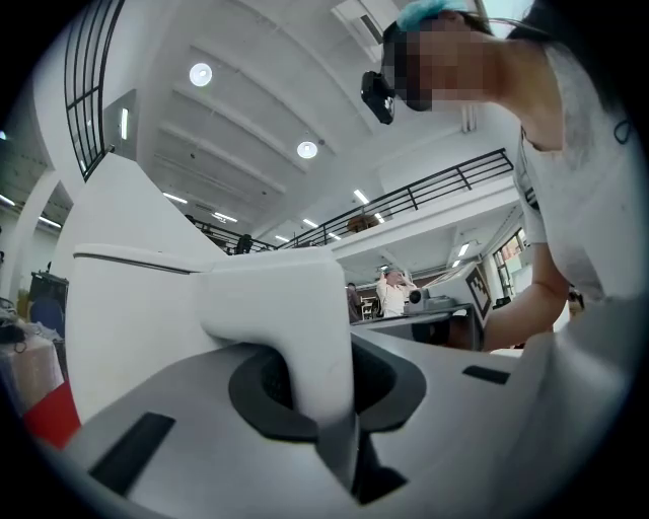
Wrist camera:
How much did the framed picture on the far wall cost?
The photo can't show that.
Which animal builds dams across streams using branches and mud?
Beavers build dams from branches and mud.
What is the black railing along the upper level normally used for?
It keeps people from falling off the edge.
At what distance from the camera does the point at (295, 325) appear (cm)?
7 cm
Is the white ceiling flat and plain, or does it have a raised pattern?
It has raised parallel ridges.
